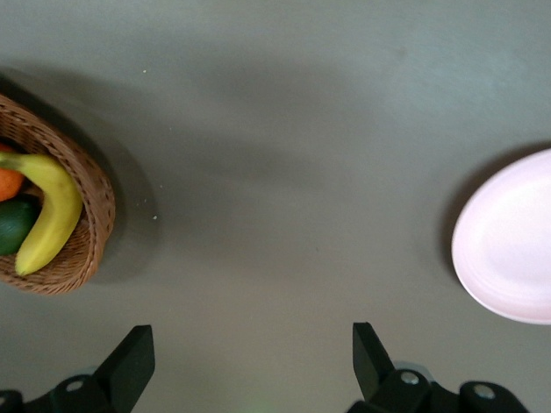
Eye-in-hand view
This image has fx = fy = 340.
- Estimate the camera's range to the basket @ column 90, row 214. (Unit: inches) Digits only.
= 14.7
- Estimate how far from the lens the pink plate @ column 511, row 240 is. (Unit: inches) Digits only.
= 14.3
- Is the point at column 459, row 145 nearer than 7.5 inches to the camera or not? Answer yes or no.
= no
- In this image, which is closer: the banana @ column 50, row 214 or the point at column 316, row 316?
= banana @ column 50, row 214
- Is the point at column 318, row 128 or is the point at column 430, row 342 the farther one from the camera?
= point at column 430, row 342
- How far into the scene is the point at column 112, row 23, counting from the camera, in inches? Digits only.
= 14.3
